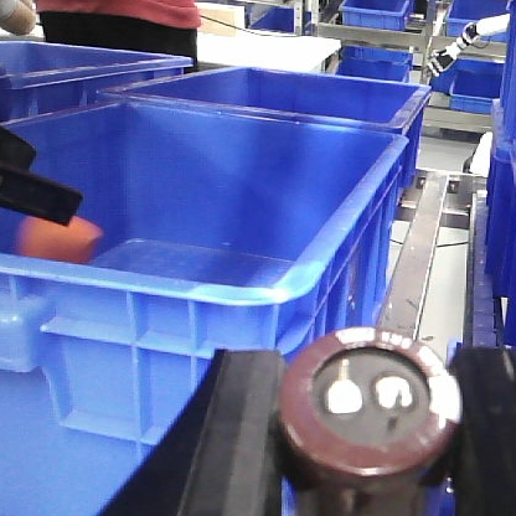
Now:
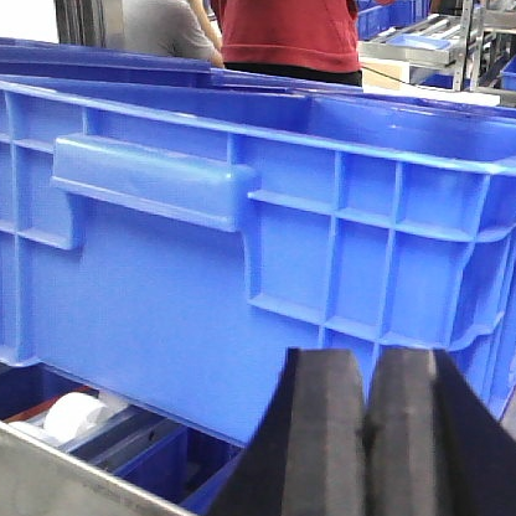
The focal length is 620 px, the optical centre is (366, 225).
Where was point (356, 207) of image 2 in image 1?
[157, 330]
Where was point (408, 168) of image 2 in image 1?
[200, 304]
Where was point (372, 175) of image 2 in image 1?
[168, 304]
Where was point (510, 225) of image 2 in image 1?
[312, 314]
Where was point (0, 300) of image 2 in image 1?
out of view
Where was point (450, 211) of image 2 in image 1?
[249, 330]
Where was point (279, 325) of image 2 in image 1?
[96, 442]
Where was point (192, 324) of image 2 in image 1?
[5, 440]
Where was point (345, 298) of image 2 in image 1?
[158, 411]
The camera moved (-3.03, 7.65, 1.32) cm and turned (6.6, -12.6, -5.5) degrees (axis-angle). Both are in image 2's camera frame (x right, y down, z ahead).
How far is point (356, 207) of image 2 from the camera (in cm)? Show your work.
Same point in image 1: (157, 330)
Lens distortion: small
With the camera's turn undone = (157, 330) rotated by (-6.6, 12.6, 5.5) degrees = (285, 384)
Disparity in y = 384 − 207 = 177 px
Pixels from centre = 384 − 225 = 159 px
Depth = (focal length × move down − pixels from centre × move ahead) / disparity = (620 × 7.65 − 159 × 1.32) / 177 = (4743 − 209.88) / 177 = 4533.12 / 177 = 25.6 cm
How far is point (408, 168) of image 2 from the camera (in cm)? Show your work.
Same point in image 1: (200, 304)
Lens distortion: small
With the camera's turn undone = (200, 304) rotated by (-6.6, 12.6, 5.5) degrees = (328, 364)
Disparity in y = 364 − 168 = 196 px
Pixels from centre = 364 − 225 = 139 px
Depth = (focal length × move down − pixels from centre × move ahead) / disparity = (620 × 7.65 − 139 × 1.32) / 196 = (4743 − 183.48) / 196 = 4559.52 / 196 = 23.3 cm
